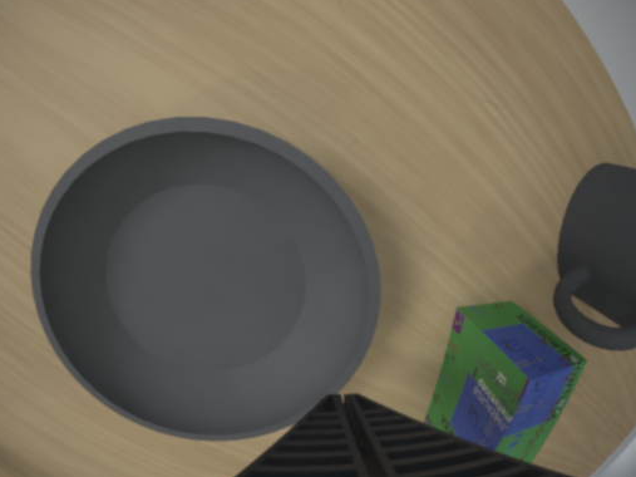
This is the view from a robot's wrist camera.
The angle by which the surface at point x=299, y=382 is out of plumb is 41°.
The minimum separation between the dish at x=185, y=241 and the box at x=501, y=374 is 5cm.
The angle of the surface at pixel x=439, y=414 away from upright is 0°.
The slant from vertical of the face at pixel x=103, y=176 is 37°.
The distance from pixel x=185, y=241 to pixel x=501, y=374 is 14cm.
